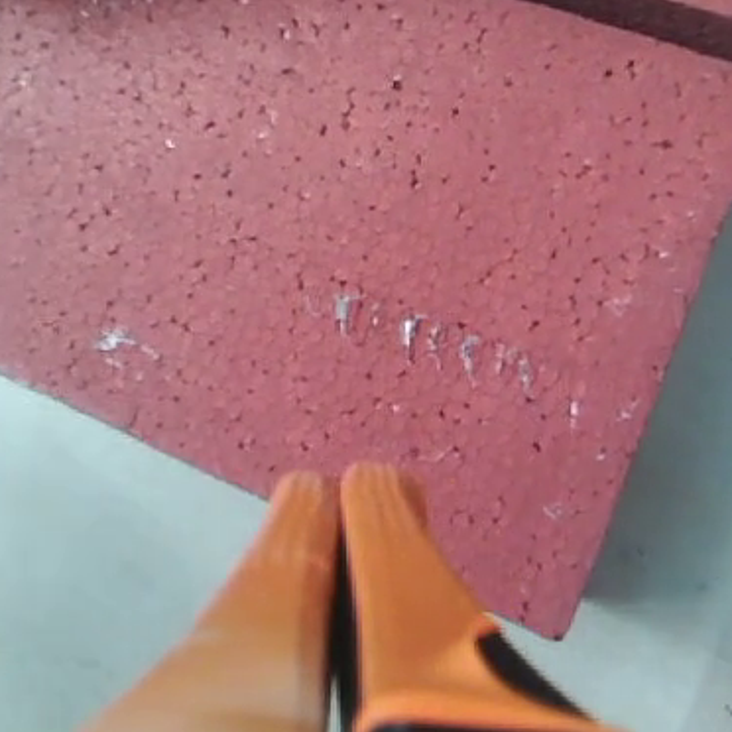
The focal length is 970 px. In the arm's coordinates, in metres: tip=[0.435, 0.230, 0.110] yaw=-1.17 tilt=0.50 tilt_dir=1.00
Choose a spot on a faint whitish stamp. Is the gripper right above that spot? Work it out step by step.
Faint whitish stamp: at (441, 345)
Going straight down, the gripper lands at: (452, 470)
Error right in the image ~ -0.003 m
Error up in the image ~ 0.024 m
Image right, in the arm's axes = (cos(yaw), sin(yaw)) = (cos(-1.17), sin(-1.17)) = (0.390, -0.921)
Image up, in the arm's axes = (-sin(yaw), cos(yaw)) = (0.921, 0.390)
Move = error right * image right + error up * image up = -0.003 * (0.390, -0.921) + 0.024 * (0.921, 0.390) = (0.021, 0.012) m
Goal = tip + move = (0.435, 0.230) + (0.021, 0.012) = (0.456, 0.242) m
Length of the move = sqrt(0.021**2 + 0.012**2) = 0.024 m
Lined up (within 0.02 m)? 0.024 >= 0.02, so no
